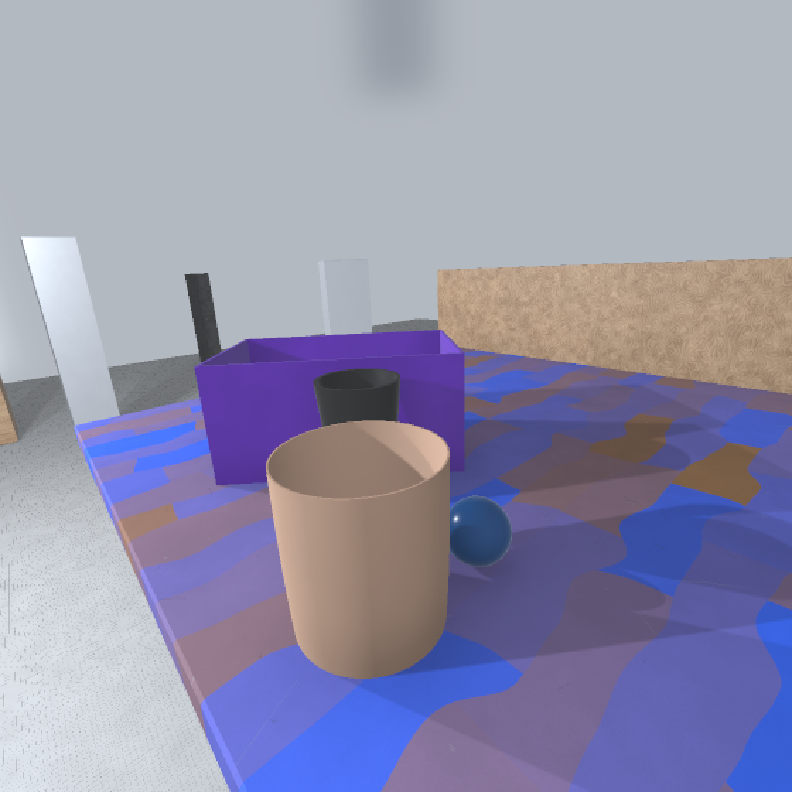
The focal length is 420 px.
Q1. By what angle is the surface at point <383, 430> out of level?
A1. ~90°

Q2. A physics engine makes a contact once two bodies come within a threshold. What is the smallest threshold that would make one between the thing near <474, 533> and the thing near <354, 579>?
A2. ~1.2 centimeters

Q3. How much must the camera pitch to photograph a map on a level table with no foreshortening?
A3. ~73°

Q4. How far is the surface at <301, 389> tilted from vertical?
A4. ~0°

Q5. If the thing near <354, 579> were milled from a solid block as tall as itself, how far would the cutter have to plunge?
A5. ~8.8 centimeters

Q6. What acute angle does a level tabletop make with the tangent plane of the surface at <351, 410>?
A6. ~84°

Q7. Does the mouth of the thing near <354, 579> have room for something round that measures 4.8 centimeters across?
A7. yes

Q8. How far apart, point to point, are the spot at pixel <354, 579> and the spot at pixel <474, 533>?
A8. ~9.4 centimeters

